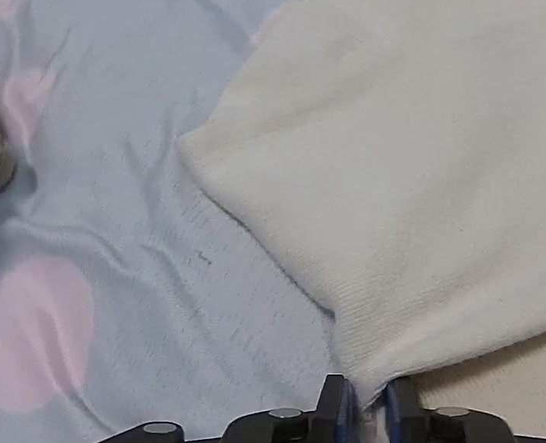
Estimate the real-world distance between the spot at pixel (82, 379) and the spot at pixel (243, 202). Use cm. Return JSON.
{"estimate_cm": 9.1}
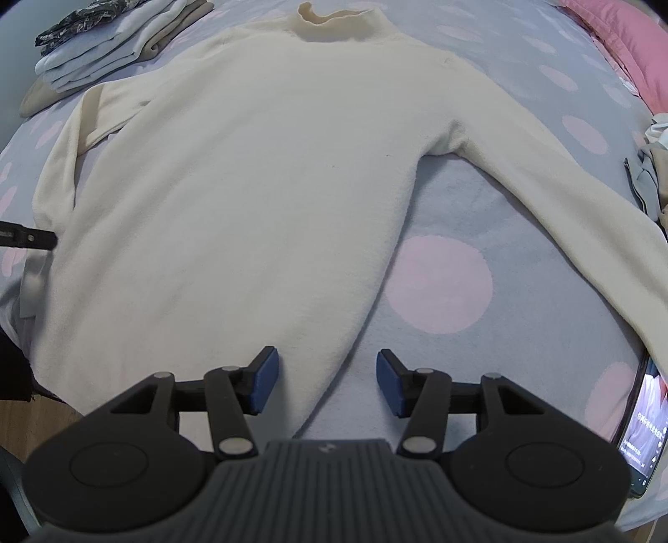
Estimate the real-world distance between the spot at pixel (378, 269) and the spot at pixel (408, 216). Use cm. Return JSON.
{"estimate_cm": 5.1}
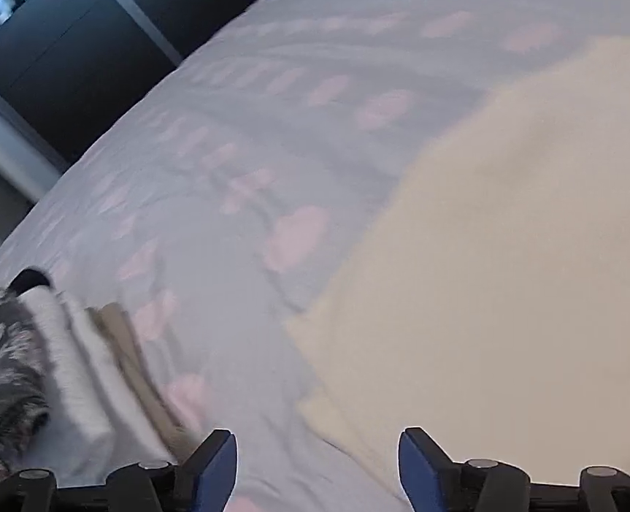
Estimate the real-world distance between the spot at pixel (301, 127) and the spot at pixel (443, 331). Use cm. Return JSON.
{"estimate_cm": 40.1}
